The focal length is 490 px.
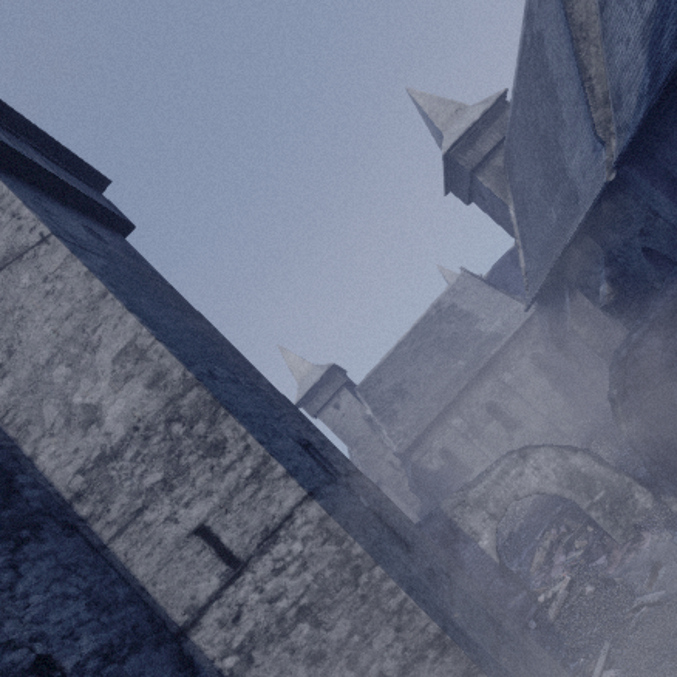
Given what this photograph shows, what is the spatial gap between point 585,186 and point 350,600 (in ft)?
41.6

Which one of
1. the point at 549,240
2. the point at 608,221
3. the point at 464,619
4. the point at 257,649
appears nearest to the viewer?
the point at 257,649

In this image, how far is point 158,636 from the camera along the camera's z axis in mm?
6134

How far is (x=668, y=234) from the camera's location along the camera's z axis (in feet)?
39.4

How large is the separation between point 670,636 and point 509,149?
21.1 metres

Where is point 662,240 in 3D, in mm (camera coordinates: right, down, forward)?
(8436, -2517, 12402)

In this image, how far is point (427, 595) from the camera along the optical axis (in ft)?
20.8

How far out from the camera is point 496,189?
25.2 m

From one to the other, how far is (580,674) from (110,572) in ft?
31.5

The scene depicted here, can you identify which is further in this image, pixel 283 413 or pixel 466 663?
pixel 283 413

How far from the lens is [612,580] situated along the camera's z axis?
11.3 meters

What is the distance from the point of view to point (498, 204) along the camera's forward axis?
25.8 meters

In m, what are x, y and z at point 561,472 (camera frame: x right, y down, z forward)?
(6.39, 3.83, 13.20)

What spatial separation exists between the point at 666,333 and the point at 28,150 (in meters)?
14.2

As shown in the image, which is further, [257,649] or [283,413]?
[283,413]

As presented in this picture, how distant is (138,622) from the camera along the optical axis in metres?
6.12

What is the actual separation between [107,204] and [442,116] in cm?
2108

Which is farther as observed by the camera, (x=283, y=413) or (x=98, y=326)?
(x=283, y=413)

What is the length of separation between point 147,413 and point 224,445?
4.00 ft

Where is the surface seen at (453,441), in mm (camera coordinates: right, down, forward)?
(7770, 6938, 31843)

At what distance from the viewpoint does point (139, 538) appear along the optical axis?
6804 mm

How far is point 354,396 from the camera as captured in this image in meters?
36.8

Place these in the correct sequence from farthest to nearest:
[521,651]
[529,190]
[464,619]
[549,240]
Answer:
[529,190]
[549,240]
[521,651]
[464,619]
